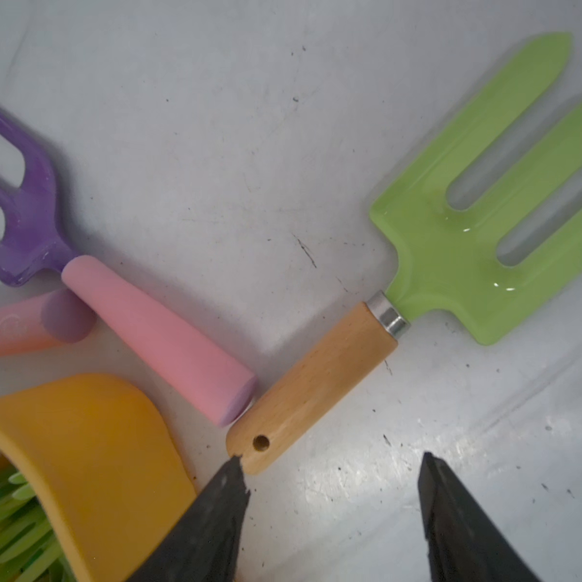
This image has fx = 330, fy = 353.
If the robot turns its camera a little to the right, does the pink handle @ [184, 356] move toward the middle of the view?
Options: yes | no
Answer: no
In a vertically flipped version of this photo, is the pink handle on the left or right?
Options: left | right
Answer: left
